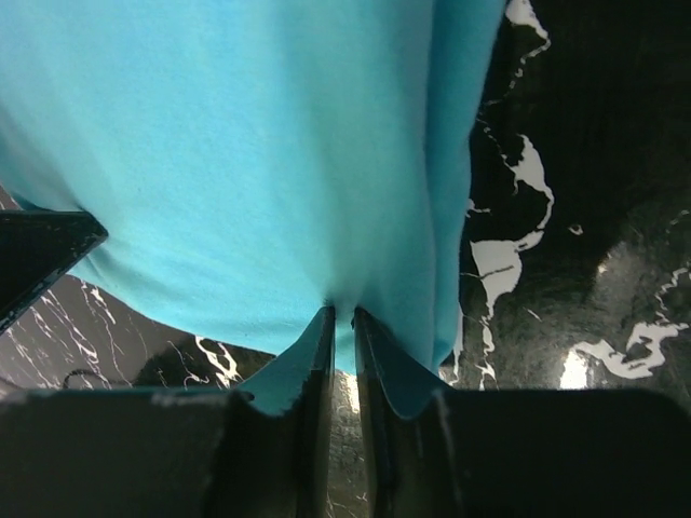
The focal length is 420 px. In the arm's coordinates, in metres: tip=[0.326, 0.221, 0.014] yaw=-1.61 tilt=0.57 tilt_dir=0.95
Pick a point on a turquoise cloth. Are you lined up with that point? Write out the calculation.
Turquoise cloth: at (265, 151)
Where the gripper would land: (344, 318)
Error right in the picture ~ -0.021 m
Error up in the picture ~ 0.059 m
Picture right, in the arm's axes = (cos(yaw), sin(yaw)) = (cos(-1.61), sin(-1.61)) = (-0.039, -0.999)
Picture up, in the arm's axes = (-sin(yaw), cos(yaw)) = (0.999, -0.039)
Move = error right * picture right + error up * picture up = -0.021 * (-0.039, -0.999) + 0.059 * (0.999, -0.039) = (0.060, 0.019) m
Goal = tip + move = (0.326, 0.221) + (0.060, 0.019) = (0.386, 0.240) m
Distance to move = sqrt(0.060**2 + 0.019**2) = 0.063 m
Lined up (within 0.02 m)? 0.063 >= 0.02, so no
